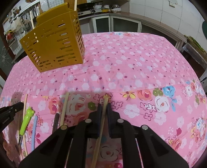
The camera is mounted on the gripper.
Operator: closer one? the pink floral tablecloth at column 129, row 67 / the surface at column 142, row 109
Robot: The surface at column 142, row 109 is closest.
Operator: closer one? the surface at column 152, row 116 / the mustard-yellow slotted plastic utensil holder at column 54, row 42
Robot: The surface at column 152, row 116 is closest.
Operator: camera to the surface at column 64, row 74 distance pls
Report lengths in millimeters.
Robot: That's 172 mm.
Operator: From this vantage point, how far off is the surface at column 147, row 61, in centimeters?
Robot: About 18.2 cm.
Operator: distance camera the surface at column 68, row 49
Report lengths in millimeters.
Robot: That's 152 mm.
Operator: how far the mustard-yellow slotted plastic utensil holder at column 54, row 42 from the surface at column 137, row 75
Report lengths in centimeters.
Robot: They're about 19.3 cm apart.
